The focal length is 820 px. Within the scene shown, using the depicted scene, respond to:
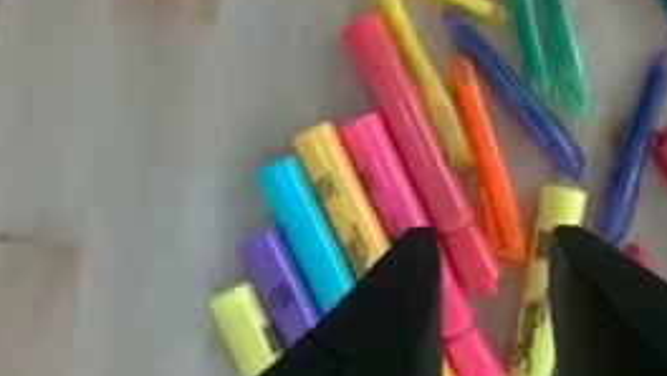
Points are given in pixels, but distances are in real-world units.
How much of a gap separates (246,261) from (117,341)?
0.192 feet

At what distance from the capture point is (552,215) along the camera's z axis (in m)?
0.33

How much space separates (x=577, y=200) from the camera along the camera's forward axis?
1.070ft

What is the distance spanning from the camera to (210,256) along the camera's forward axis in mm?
335

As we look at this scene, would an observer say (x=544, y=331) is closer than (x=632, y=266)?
No

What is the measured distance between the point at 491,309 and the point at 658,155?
9.6 cm

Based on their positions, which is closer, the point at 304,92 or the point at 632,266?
the point at 632,266

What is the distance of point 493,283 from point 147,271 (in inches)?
5.34

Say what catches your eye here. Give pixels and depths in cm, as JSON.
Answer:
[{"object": "markers", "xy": [410, 122], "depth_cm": 32.4}]

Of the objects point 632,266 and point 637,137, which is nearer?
point 632,266

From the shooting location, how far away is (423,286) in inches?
3.41

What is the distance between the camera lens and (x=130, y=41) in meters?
0.34

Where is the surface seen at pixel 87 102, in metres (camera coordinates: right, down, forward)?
(-0.097, -0.035, 0.339)

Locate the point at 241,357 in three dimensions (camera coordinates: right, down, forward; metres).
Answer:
(-0.033, 0.063, 0.320)

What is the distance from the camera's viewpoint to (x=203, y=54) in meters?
0.34

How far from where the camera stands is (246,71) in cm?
34.0

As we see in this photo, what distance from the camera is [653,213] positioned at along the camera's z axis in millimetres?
336

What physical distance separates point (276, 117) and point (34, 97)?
3.75 inches
